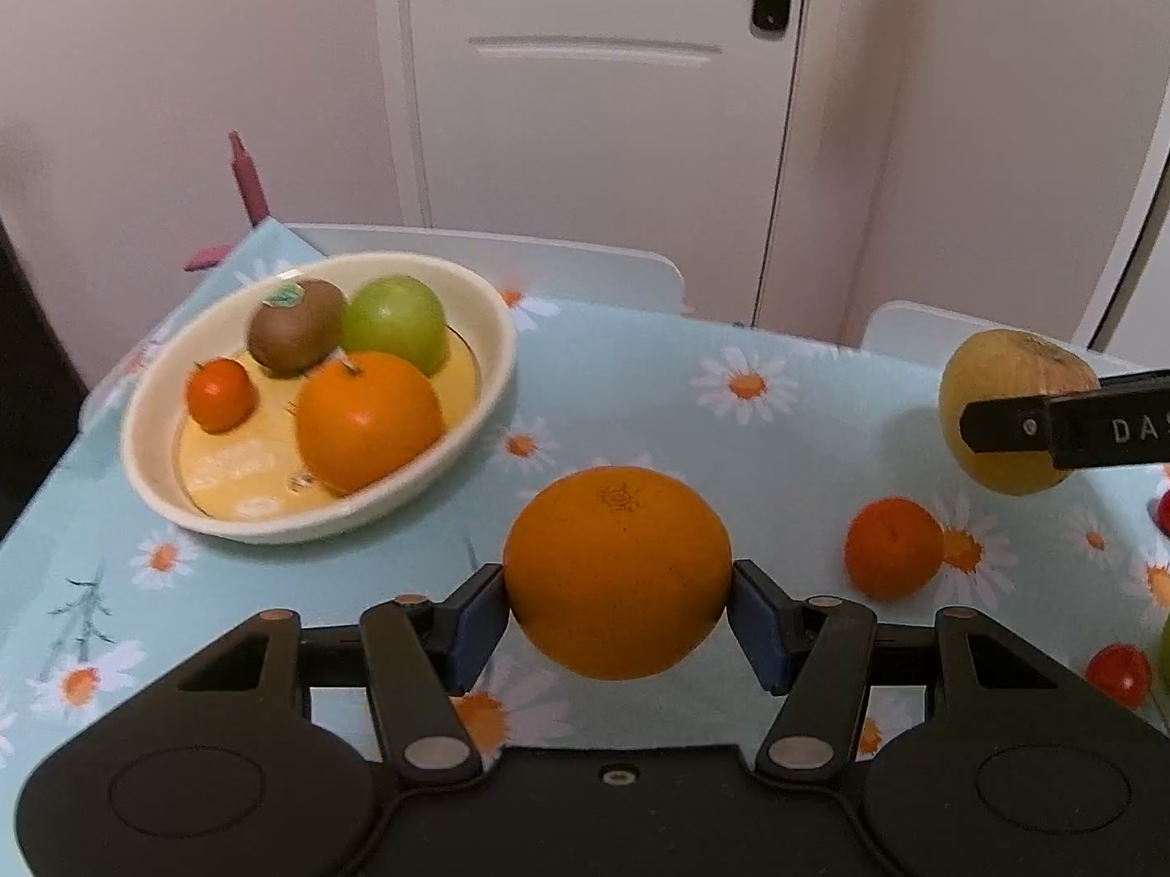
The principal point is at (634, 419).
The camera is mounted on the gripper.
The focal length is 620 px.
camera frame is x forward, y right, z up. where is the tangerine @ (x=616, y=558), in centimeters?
[12.8, -0.1, -2.6]

